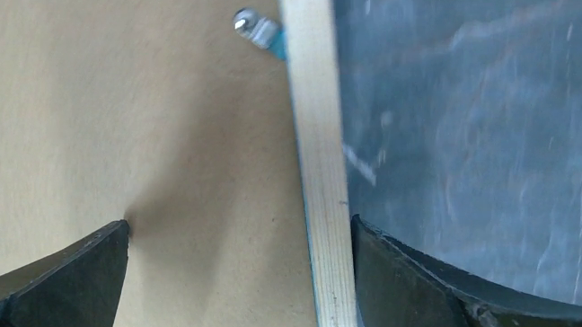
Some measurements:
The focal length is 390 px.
<question>what sideways move puts the gripper in line with the wood strip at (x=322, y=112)? Roughly is fine.</question>
<answer>Looks like 29 millimeters right.</answer>
<question>Measured only along the gripper's pointing direction, how far away from the fingertips is the hardboard at (x=76, y=106)? Roughly is fine.</question>
<answer>33 millimeters or so.</answer>
<question>distance left right from fingers to the hardboard at (x=76, y=106)? Roughly is fine.</question>
<answer>My estimate is 60 millimeters left.</answer>
<question>Range to the wood strip? Roughly is fine.</question>
<answer>The wood strip sits about 130 millimeters away.</answer>
